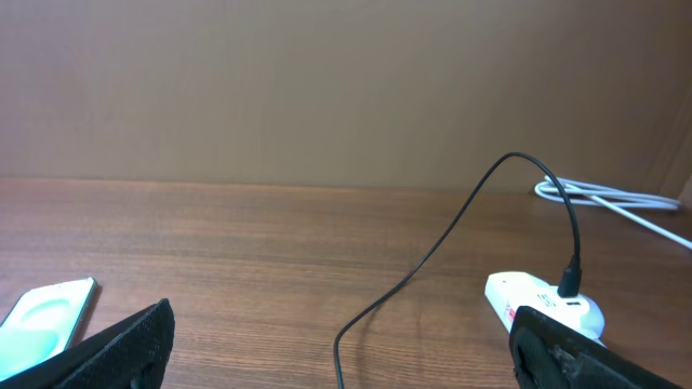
**Question:** Guess how far the spot at (641, 220) is from the lens. Measure in millimeters. Return JSON.
**Answer:** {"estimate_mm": 512}

**Question:** Estimate how far from the lens the spot at (226, 246) is. Measure in millimeters. Return JSON.
**Answer:** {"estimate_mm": 460}

**Question:** i need the depth for the spot at (199, 120)
Measure in millimeters. Return JSON.
**Answer:** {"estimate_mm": 605}

**Question:** Say the depth of the spot at (363, 160). Measure in millimeters. Return JSON.
**Answer:** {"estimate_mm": 616}

**Question:** Determine whether the spot at (230, 307) or the spot at (370, 48) is closer to the camera. Return JSON.
**Answer:** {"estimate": "spot at (230, 307)"}

**Question:** What's the depth to the spot at (412, 364) (millimeters)? Return JSON.
**Answer:** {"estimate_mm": 299}

**Question:** How far off is the spot at (370, 48) from the spot at (199, 120) (millimeters)? Return JSON.
**Answer:** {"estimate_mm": 313}

